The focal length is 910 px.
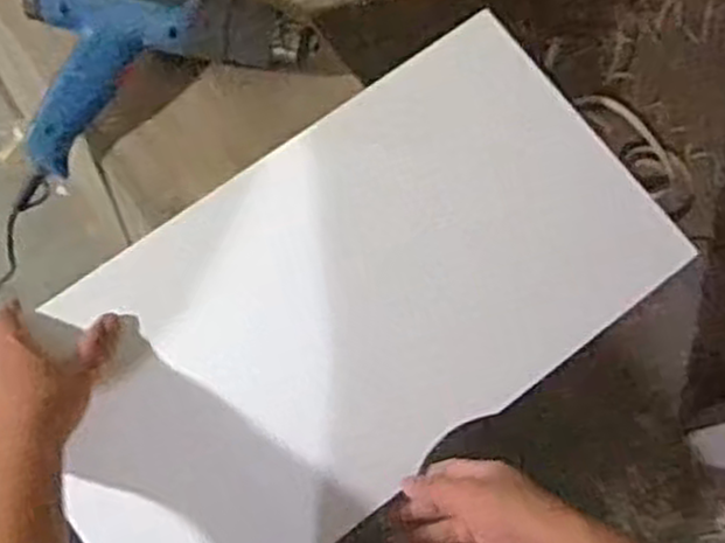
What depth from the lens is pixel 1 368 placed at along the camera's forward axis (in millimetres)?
659

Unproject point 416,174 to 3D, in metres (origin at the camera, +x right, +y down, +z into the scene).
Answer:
(0.048, -0.088, 0.833)

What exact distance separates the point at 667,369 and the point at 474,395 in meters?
1.00

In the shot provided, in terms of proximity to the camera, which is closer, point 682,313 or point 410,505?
point 410,505

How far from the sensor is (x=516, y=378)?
78.6 centimetres

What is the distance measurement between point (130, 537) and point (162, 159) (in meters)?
0.33

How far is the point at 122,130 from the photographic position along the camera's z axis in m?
0.79

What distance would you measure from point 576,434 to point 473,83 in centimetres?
102.3

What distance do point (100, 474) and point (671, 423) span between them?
124.3 cm

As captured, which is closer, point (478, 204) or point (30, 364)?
point (30, 364)

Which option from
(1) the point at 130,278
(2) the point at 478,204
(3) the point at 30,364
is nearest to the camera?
(3) the point at 30,364

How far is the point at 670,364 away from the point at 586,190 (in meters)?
0.93

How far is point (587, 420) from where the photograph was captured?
1.70m

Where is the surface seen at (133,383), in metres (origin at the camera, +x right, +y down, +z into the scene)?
(-0.188, 0.092, 0.730)

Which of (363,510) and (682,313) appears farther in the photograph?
(682,313)

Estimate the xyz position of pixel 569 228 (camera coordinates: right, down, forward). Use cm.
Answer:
(18.6, -3.8, 83.1)

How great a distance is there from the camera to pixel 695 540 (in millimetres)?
1638

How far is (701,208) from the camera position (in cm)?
173.7

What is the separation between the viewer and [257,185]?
2.566 feet

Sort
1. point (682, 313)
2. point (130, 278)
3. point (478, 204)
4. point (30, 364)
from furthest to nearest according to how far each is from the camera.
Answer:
1. point (682, 313)
2. point (478, 204)
3. point (130, 278)
4. point (30, 364)

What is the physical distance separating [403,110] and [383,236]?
12.1 cm

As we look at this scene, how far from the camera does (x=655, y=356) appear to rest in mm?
1665

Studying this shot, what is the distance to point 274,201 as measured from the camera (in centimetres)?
78.2
